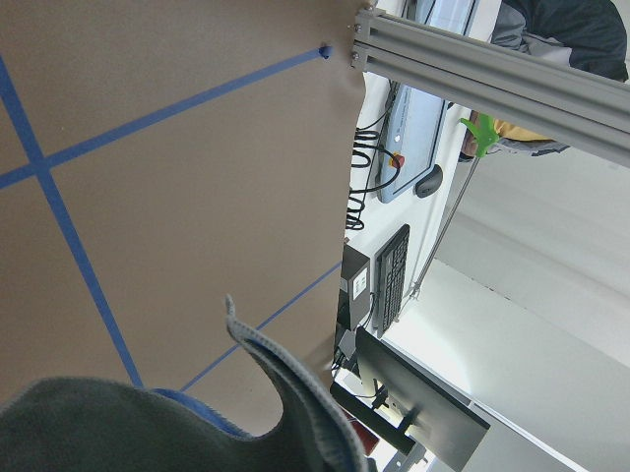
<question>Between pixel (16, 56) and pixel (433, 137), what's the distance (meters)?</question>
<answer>0.922 meters</answer>
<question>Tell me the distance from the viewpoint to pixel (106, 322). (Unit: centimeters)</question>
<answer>46.8 centimeters</answer>
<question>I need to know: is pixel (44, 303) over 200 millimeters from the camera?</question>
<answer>Yes</answer>
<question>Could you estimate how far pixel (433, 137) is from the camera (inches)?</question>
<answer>42.5 inches</answer>
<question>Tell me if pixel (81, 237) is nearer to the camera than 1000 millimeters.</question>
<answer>Yes</answer>
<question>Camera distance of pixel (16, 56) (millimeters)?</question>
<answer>296 millimeters</answer>
